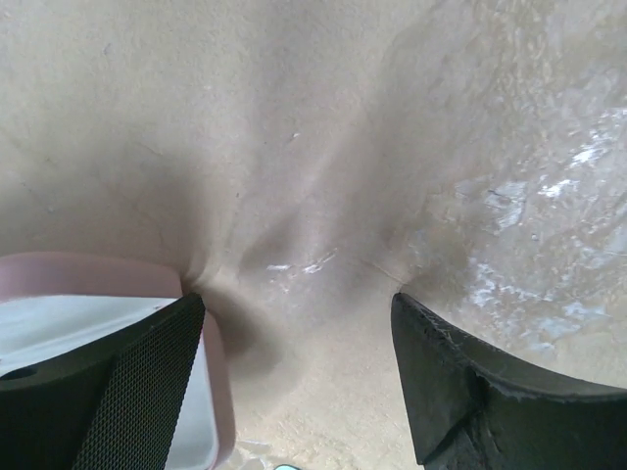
Q1. Depth reading at the spot at (x=462, y=303)? I need it in m. Leave out the unit.
A1. 0.145

Q2. Please report the distance between the lens and the spot at (x=131, y=88). I need it in m. Leave out the unit.
A2. 0.139

Q3. How far do you reckon the spot at (x=462, y=303) is from the spot at (x=138, y=425)? I need it in m. Leave out the unit.
A3. 0.114

Q4. What distance separates the spot at (x=138, y=425) from the camera? I need it in m. Leave out the unit.
A4. 0.091

Q5. Is distance camera to the spot at (x=143, y=434) smaller than 0.046 m? True or false?
A5. False.

Q6. Find how much deeper the spot at (x=510, y=336) is than the spot at (x=465, y=16) in this image. I need it in m. Leave out the unit.
A6. 0.038

Q7. What is the true 3D distance from the spot at (x=131, y=88) to the spot at (x=143, y=434)? I need it in m. Leave out the unit.
A7. 0.116

